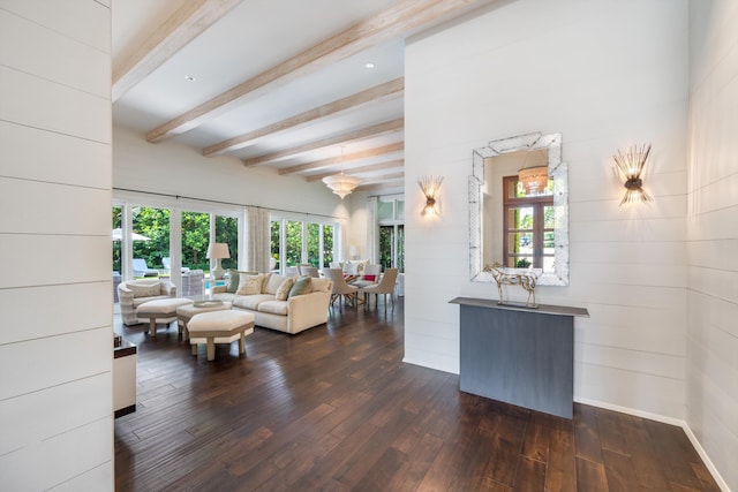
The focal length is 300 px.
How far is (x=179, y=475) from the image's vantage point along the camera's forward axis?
1.75 m

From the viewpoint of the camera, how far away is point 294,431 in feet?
7.11

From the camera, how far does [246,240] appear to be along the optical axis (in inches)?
291

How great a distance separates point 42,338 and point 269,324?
3.77 metres

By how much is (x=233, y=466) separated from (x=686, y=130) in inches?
154

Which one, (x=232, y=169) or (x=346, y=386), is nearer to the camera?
(x=346, y=386)

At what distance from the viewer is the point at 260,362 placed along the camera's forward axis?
3449 millimetres

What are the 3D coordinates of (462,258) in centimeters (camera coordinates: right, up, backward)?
(98, -13, -311)

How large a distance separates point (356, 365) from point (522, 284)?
6.41ft

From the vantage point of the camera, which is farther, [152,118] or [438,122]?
[152,118]

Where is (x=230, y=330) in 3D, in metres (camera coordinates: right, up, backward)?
(-1.64, -0.99, -3.50)

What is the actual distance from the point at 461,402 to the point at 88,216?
282cm

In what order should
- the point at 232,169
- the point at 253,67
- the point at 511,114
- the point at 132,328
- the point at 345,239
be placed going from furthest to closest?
the point at 345,239 > the point at 232,169 > the point at 132,328 > the point at 253,67 > the point at 511,114

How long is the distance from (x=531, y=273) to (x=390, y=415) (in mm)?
1771

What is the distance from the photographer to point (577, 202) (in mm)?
2592

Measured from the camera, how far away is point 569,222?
262 centimetres

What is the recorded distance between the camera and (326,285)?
17.0 feet

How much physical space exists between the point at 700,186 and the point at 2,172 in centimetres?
364

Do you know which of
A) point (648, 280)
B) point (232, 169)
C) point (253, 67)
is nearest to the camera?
point (648, 280)

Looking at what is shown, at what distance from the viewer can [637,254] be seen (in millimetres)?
2377

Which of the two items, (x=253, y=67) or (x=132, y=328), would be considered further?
(x=132, y=328)

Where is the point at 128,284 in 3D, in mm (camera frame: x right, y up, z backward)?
(-4214, -667, -5203)

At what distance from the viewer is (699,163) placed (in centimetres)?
203
